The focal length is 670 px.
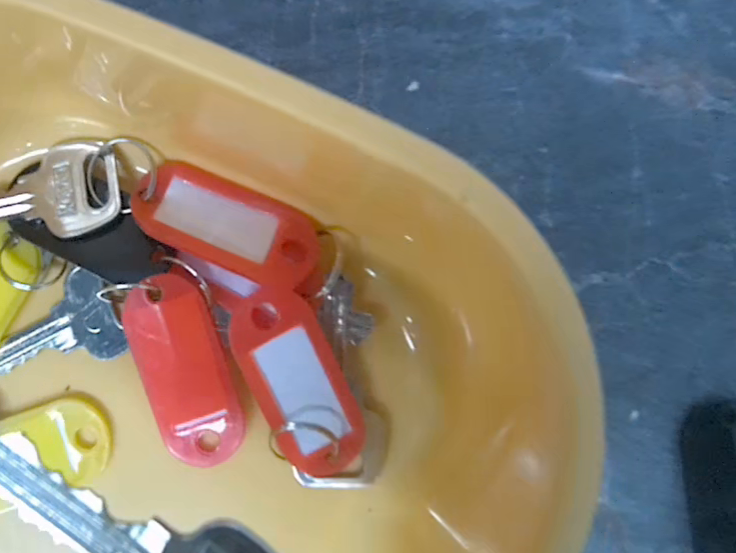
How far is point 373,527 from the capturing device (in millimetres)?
178

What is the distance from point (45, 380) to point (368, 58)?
0.385 ft

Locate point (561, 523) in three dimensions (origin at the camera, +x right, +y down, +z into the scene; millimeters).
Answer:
(30, 38, 120)

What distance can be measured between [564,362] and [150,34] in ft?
0.282

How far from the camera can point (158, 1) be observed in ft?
0.574

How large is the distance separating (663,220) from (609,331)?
0.030m

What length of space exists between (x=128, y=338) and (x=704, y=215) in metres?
0.151

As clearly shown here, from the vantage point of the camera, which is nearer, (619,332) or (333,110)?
(333,110)

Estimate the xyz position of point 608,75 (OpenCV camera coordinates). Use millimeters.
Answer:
(59, -48, 193)

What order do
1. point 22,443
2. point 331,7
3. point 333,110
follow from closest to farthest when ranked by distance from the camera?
point 333,110, point 22,443, point 331,7

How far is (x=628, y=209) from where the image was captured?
0.193 m

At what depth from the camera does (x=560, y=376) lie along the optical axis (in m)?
0.121

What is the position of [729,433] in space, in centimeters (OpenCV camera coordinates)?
(8.8, 3.7, 19.3)

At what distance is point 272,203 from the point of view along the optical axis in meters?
0.166

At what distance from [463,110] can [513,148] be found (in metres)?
0.016

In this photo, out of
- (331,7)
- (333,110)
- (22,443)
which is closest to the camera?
(333,110)

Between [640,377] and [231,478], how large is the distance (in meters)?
0.109

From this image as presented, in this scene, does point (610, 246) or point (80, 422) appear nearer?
point (80, 422)

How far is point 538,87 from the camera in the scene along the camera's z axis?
19.0 centimetres

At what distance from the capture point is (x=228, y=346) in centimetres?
16.6

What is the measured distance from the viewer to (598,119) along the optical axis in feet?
0.630

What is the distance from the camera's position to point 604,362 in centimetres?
19.1
